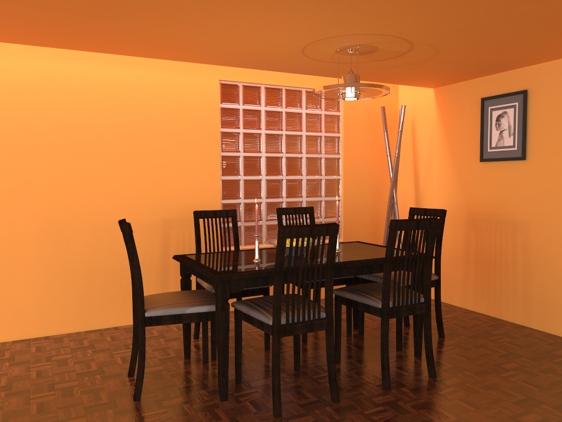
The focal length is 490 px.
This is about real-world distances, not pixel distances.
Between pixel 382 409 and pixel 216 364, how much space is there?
95cm

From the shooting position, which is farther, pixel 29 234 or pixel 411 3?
pixel 29 234

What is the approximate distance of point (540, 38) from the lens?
8.33 feet

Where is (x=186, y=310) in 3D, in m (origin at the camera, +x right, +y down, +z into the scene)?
(-0.43, 0.46, 2.24)

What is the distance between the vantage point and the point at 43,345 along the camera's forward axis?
293 cm

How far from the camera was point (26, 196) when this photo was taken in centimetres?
301

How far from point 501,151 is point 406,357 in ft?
5.30

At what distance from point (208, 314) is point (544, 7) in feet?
6.58

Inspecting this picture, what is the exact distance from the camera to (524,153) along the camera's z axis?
126 inches

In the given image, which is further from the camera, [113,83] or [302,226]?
[113,83]

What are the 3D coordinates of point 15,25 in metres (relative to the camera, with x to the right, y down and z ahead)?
(-1.24, -0.87, 2.27)

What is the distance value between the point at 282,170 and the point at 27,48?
190 cm

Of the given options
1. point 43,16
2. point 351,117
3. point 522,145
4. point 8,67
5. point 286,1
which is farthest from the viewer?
point 351,117

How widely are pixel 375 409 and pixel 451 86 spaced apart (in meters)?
2.62

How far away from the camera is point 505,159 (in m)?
3.32

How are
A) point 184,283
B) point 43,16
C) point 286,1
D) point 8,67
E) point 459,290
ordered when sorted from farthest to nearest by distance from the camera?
point 459,290 → point 8,67 → point 184,283 → point 43,16 → point 286,1

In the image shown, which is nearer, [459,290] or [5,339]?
[5,339]

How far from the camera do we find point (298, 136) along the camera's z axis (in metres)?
3.88

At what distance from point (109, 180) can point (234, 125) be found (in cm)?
99

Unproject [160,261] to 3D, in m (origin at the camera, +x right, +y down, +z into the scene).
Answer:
(-0.85, 0.35, 3.42)

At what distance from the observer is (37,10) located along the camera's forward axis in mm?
2083

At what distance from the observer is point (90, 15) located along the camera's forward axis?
214cm

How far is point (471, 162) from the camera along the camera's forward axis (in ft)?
11.8
